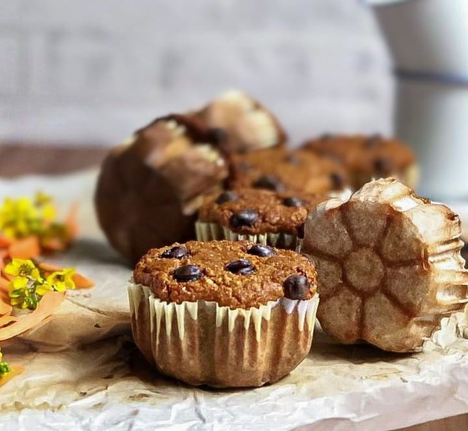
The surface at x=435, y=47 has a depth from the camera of 67.8 cm.
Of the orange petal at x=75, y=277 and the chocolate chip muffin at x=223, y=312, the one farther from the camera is the orange petal.
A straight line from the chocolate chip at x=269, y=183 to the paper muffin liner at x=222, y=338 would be 14.7 cm long.
